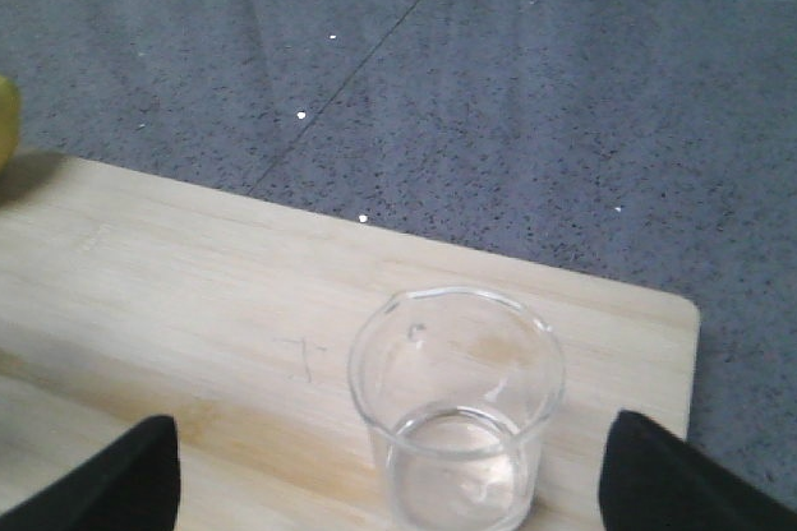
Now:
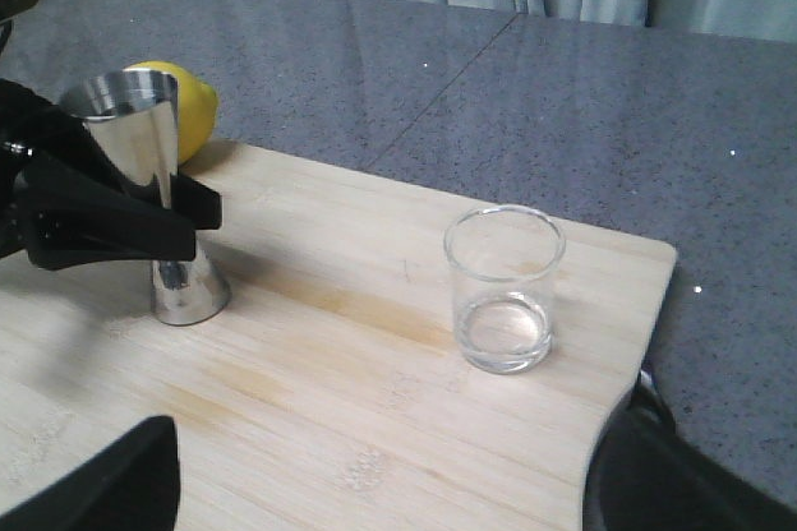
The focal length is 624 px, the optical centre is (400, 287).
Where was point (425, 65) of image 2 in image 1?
[333, 37]
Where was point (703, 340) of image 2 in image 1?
[749, 448]
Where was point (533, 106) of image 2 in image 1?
[474, 89]
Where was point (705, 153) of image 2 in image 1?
[701, 149]
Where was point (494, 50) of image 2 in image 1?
[421, 16]
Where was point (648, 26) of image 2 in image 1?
out of view
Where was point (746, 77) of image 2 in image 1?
[733, 45]
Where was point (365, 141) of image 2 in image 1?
[253, 143]
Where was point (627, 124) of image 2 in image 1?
[596, 111]
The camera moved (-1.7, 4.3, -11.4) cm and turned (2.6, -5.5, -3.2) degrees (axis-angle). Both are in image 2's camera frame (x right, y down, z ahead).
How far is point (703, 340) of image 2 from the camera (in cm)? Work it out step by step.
Match in image 1: (749, 448)
Lens distortion: small
With the camera's turn undone = (749, 448) rotated by (-2.6, 5.5, 3.2) degrees = (827, 512)
Disparity in y = 512 - 340 = 172 px
Pixels from centre = 512 - 287 = 225 px
Depth = (focal length * move down - pixels from centre * move ahead) / disparity = (624 * 4.3 - 225 * (-11.4)) / 172 = (2683.2 - (-2565)) / 172 = 5248.2 / 172 = 30.5 cm
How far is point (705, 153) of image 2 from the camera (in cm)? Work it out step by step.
Match in image 1: (701, 149)
Lens distortion: small
With the camera's turn undone = (701, 149) rotated by (-2.6, 5.5, 3.2) degrees = (783, 191)
Disparity in x = 783 - 705 = 78 px
Pixels from centre = 783 - 400 = 383 px
Depth = (focal length * move right - pixels from centre * move ahead) / disparity = (624 * (-1.7) - 383 * (-11.4)) / 78 = (-1060.8 - (-4366.2)) / 78 = 3305.4 / 78 = 42.4 cm
